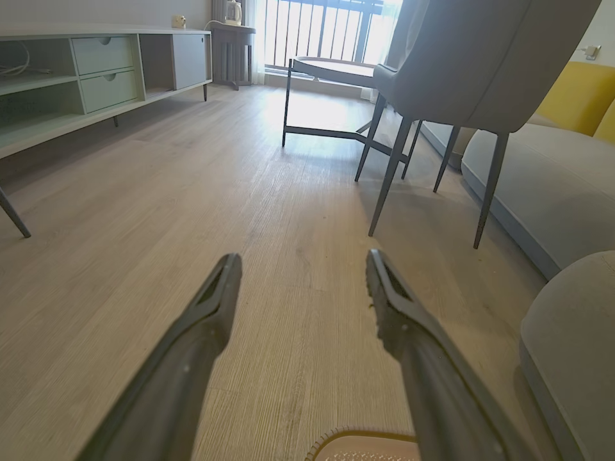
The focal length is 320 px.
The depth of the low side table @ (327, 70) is 1.396 metres.
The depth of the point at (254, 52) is 3.507 metres.
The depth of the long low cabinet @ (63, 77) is 1.266 metres.
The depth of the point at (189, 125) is 2.077 metres.
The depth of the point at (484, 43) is 0.748 metres.
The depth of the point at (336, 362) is 0.678 metres.
